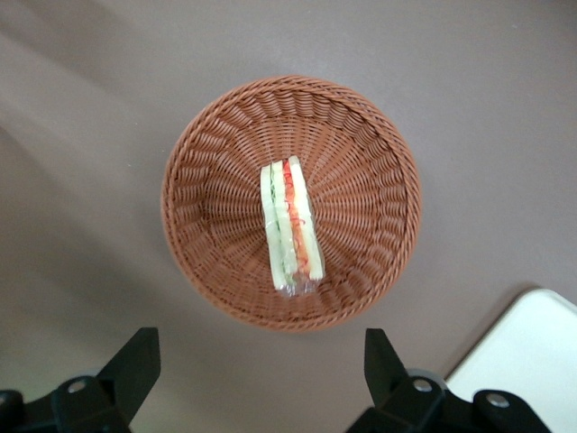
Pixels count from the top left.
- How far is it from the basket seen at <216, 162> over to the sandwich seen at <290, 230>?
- 14.3cm
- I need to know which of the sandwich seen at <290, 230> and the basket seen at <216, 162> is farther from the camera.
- the basket
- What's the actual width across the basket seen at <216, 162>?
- 28.9cm
